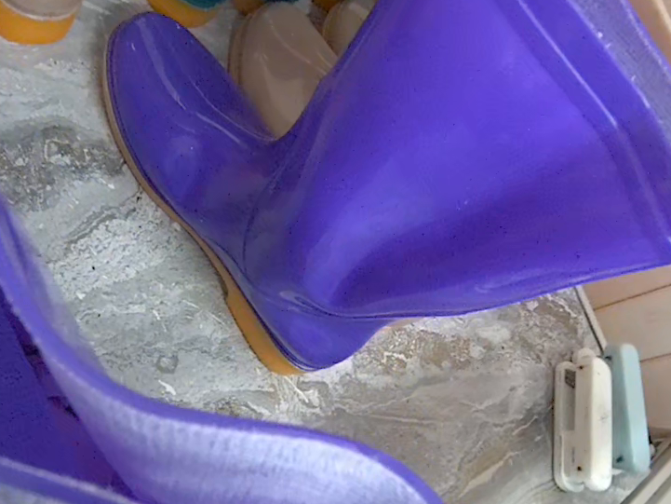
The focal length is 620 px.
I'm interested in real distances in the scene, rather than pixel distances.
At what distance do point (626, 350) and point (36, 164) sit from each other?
0.482m

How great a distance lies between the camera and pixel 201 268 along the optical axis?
1.306 ft

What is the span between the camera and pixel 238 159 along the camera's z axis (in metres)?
0.354

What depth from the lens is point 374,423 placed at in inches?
17.18

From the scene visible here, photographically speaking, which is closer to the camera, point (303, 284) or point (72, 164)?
point (303, 284)

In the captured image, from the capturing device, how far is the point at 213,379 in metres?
0.379

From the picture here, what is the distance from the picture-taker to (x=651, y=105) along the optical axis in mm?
212

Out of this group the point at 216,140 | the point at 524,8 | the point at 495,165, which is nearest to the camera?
the point at 524,8

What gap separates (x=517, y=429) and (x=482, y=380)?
5.0cm

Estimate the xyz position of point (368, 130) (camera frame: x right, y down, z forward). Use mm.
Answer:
(13, -47, 264)

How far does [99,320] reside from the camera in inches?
13.82

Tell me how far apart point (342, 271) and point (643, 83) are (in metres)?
0.151

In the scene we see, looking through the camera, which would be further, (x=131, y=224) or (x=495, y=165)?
(x=131, y=224)

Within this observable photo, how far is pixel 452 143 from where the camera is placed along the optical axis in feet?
0.808

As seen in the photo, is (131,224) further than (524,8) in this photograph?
Yes

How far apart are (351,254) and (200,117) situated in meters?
0.131

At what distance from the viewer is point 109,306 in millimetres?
357

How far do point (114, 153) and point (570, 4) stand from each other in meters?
0.282

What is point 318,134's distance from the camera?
0.289 m

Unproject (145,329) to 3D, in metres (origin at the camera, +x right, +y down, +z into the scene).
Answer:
(-0.113, 0.044, 0.365)

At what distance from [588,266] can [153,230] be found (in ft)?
0.837

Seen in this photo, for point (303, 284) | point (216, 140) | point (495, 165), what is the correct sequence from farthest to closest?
1. point (216, 140)
2. point (303, 284)
3. point (495, 165)

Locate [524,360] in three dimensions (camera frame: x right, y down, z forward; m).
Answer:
(0.161, 0.089, 0.542)
